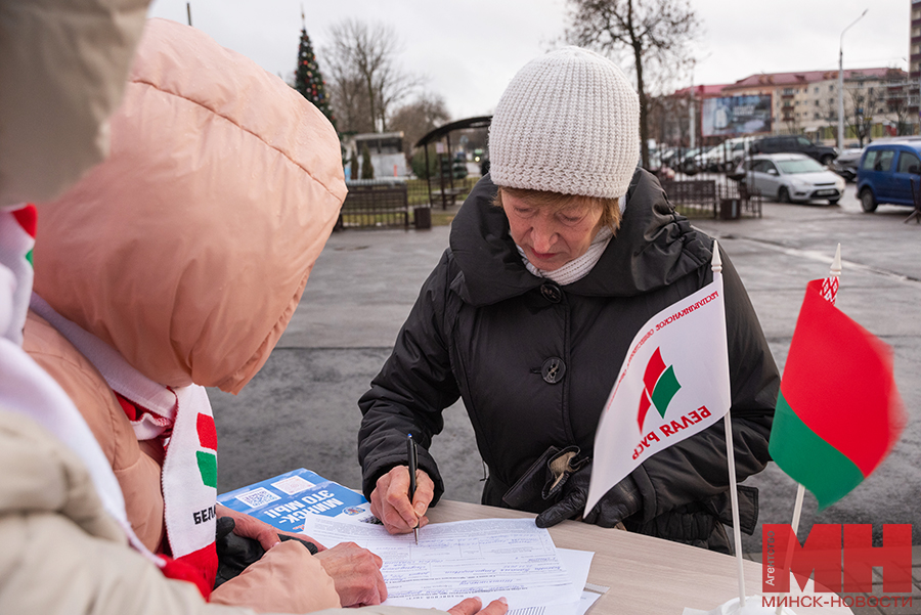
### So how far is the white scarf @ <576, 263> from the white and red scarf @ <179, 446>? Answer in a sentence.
I get 0.63 m.

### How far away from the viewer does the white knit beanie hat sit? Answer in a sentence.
It's 1.33 m away.

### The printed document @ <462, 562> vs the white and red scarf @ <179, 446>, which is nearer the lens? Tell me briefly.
The white and red scarf, it seems.

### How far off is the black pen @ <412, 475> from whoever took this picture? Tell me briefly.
Estimated at 1.33 m.

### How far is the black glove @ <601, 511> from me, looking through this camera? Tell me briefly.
About 1.31 m from the camera.

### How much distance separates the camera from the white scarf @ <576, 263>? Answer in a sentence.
It's 1.42 m away.

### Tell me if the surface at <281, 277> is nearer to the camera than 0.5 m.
no

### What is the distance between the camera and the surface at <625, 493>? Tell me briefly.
1.31 m from the camera.

